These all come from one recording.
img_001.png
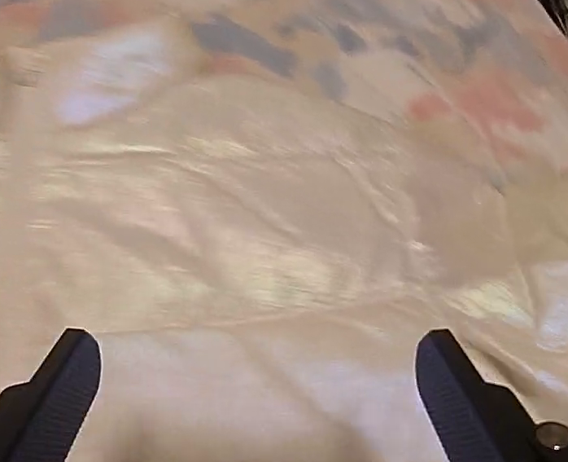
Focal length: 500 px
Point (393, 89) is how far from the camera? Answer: Maybe 0.398 meters.
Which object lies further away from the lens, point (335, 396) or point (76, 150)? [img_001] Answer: Point (76, 150) is the farther one.
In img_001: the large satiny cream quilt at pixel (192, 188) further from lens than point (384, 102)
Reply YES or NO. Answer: NO
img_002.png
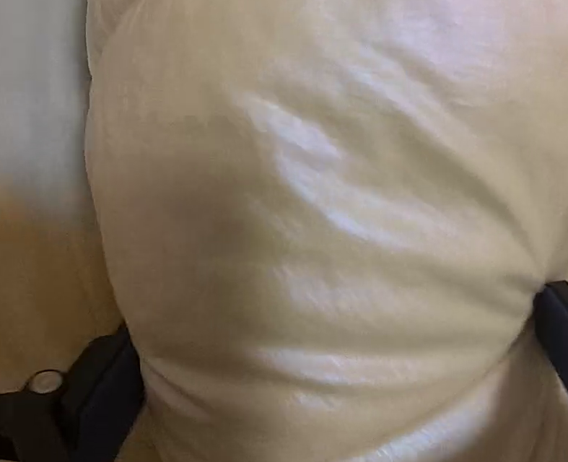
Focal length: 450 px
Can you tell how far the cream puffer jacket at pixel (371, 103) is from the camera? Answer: 0.066 meters.
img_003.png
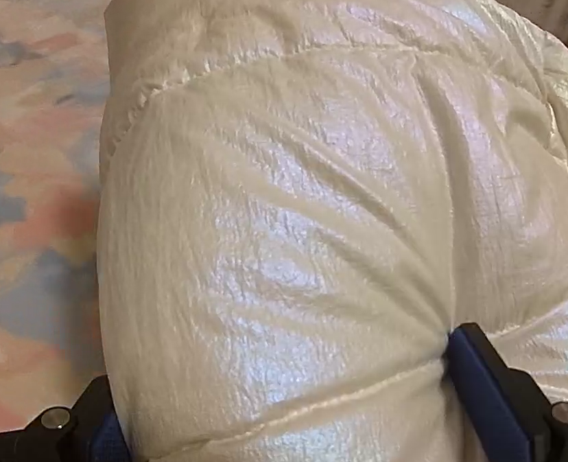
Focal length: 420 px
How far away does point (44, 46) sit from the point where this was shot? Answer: Point (44, 46) sits about 0.649 meters away.
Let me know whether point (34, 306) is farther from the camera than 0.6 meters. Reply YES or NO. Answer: NO
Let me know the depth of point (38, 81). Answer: Maybe 0.576 meters.
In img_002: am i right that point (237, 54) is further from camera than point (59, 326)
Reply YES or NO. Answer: NO
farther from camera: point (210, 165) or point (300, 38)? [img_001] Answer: Point (300, 38) lies farther out.
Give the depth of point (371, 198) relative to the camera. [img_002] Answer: Its depth is about 0.071 meters.
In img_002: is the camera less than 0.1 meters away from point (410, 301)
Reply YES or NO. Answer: YES
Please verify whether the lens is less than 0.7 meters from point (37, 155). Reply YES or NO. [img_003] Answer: YES
